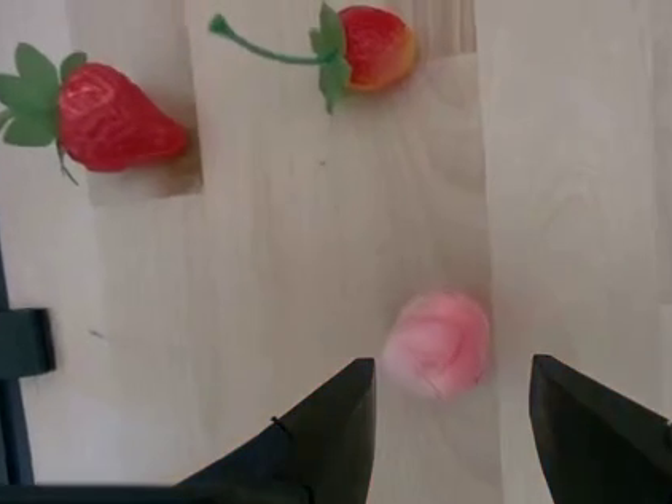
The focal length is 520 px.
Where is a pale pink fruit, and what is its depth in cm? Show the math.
Pixel: (437, 345)
Edge pixels: (386, 343), (489, 343)
Apparent size = 489 - 386 = 103 px
True size ≈ 3.0 cm
Distance from the camera = focal length * true size / apparent size = 520 * 3.0 / 103 = 15.1 cm
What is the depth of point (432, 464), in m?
0.17
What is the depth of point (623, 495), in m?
0.07
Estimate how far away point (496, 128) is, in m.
0.15
